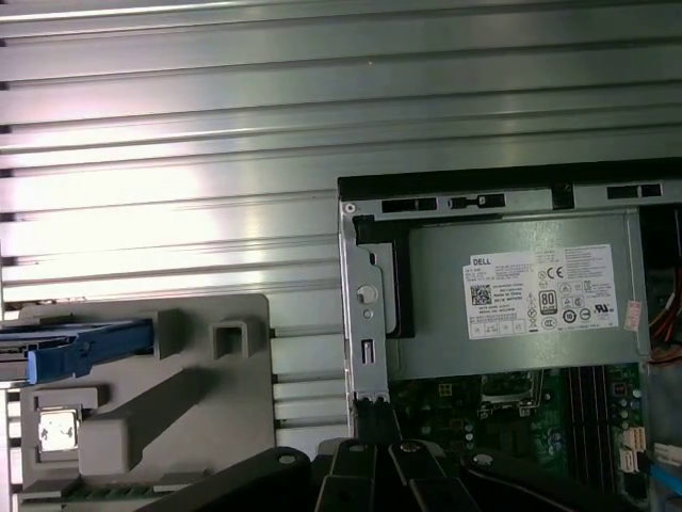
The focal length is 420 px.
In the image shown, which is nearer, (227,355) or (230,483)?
(230,483)

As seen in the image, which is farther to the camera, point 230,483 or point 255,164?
point 255,164

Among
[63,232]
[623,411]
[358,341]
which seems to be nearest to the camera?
[358,341]

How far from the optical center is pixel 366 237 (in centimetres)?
20.2

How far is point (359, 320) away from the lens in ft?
0.651

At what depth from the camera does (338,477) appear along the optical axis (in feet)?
0.312

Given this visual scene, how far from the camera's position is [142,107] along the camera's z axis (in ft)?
1.243

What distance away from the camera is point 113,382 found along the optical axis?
0.360 m

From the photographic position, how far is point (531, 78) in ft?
1.249

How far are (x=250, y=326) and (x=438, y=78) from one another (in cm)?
27.4

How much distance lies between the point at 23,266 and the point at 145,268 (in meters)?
0.110

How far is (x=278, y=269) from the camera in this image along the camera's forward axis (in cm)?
37.4

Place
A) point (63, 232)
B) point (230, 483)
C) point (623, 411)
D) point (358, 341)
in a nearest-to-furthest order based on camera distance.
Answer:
1. point (230, 483)
2. point (358, 341)
3. point (623, 411)
4. point (63, 232)

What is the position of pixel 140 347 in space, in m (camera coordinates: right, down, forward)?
(-0.149, 0.063, 0.311)

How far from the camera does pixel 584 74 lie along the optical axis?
0.381 meters

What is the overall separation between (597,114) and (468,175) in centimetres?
26.1

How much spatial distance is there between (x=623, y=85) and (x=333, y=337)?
1.146 feet

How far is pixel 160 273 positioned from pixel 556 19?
428mm

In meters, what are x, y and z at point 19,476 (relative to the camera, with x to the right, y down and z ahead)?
(-0.281, 0.188, 0.365)

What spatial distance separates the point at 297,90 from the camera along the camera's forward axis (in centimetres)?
38.0

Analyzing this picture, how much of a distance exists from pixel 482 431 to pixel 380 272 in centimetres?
22.4

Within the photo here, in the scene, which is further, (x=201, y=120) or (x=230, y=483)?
(x=201, y=120)

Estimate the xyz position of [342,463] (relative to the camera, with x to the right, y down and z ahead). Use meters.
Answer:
(0.000, 0.050, 0.104)
